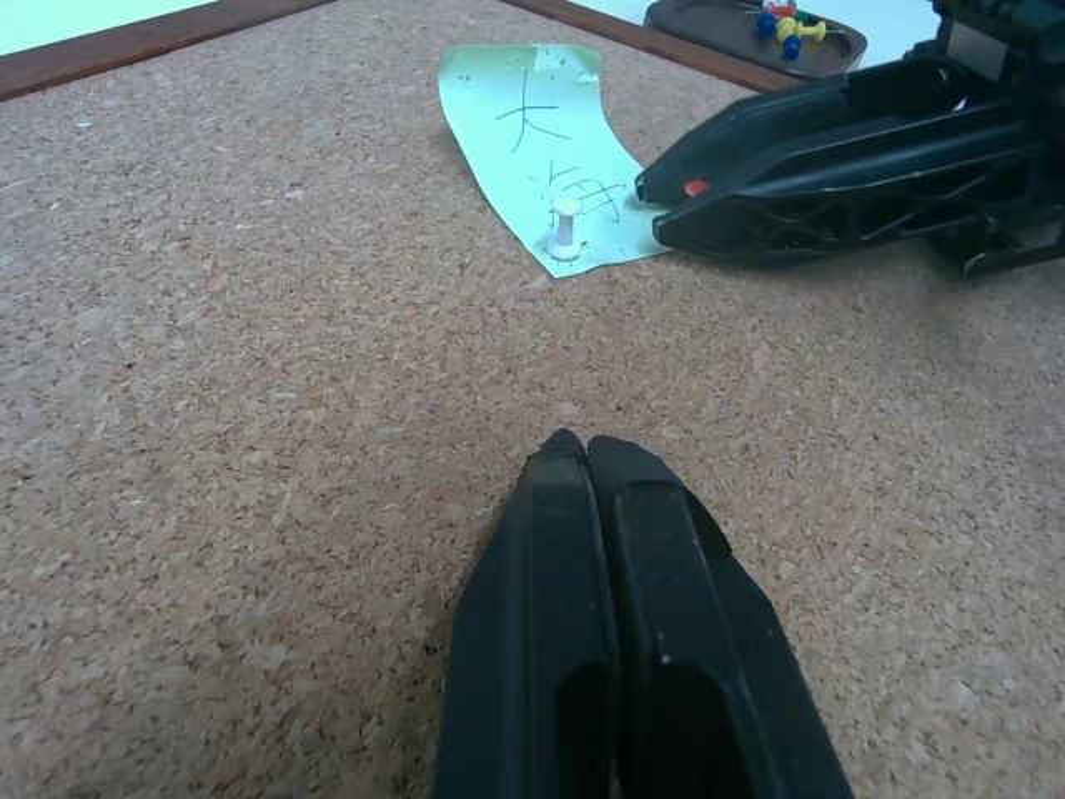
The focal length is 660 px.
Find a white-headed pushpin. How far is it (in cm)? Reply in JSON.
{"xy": [563, 248], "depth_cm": 14.8}
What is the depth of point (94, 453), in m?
0.097
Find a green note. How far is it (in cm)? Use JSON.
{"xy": [523, 109], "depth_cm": 17.5}
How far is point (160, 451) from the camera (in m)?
0.099
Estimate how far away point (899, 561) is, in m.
0.105
